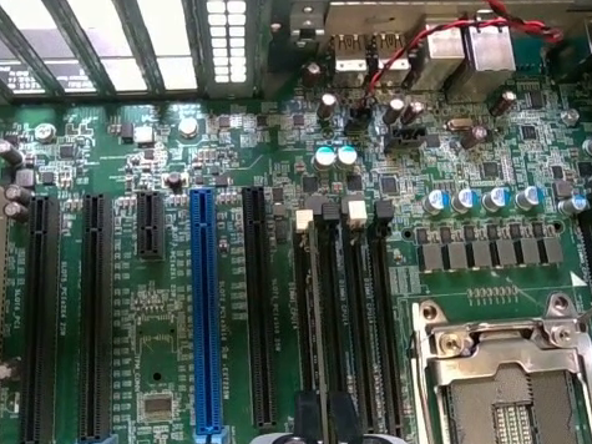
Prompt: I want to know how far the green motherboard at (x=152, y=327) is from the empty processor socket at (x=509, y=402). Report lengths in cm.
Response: 14.0cm.

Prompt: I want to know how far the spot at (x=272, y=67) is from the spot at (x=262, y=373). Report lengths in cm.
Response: 12.7cm.

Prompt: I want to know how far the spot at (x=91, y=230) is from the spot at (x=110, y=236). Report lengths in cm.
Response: 0.8cm.

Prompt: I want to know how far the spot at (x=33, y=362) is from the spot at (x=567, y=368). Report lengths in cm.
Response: 20.2cm.

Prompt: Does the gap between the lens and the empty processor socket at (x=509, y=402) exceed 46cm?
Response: No.

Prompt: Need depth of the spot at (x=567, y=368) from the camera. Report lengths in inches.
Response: 7.6in.

